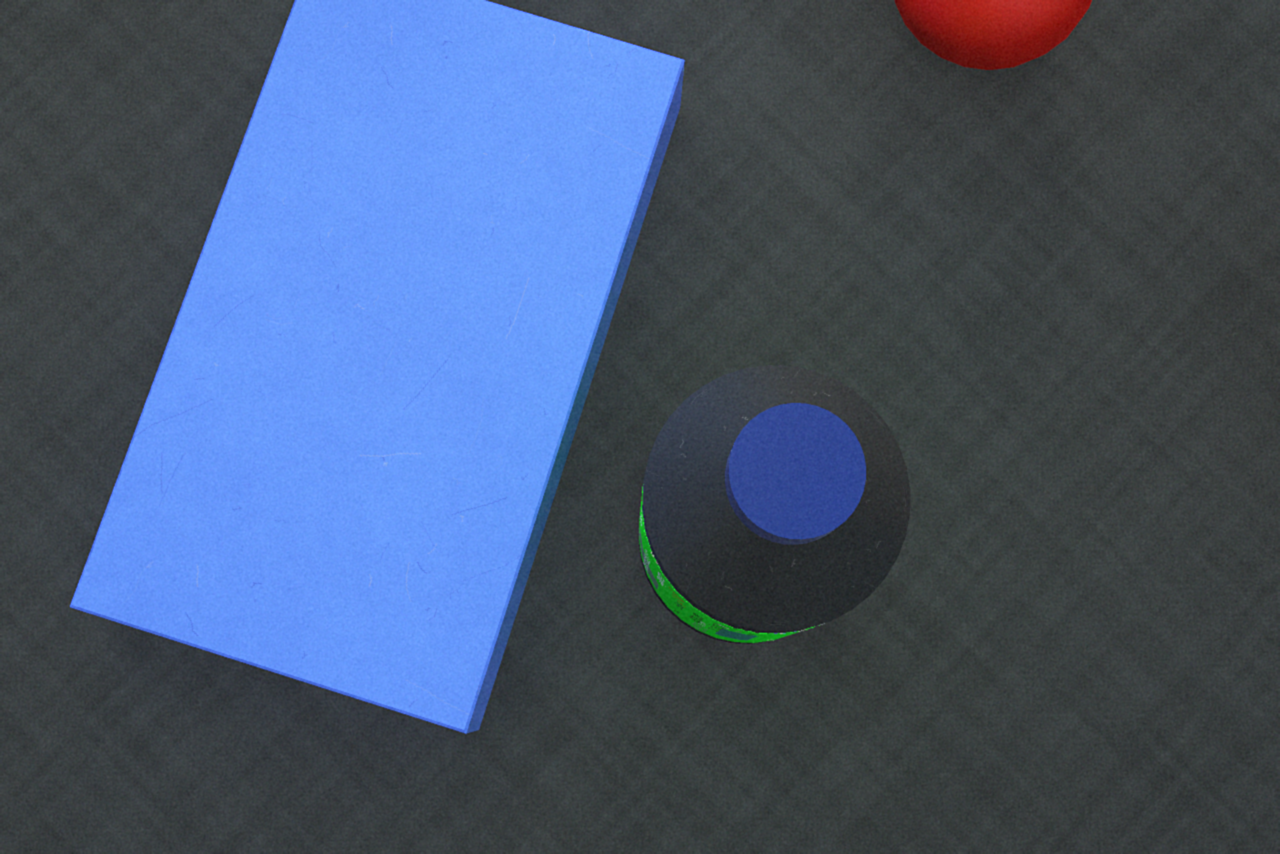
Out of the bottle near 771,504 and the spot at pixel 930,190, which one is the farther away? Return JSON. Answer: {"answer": "spot at pixel 930,190"}
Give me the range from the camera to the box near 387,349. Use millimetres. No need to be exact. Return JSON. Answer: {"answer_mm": 459}
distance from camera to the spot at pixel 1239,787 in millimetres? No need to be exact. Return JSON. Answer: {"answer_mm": 481}
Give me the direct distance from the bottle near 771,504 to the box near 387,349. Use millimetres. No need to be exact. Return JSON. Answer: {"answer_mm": 162}
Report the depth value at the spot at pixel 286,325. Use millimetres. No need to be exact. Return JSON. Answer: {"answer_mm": 460}
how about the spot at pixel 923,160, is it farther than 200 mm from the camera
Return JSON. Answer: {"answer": true}
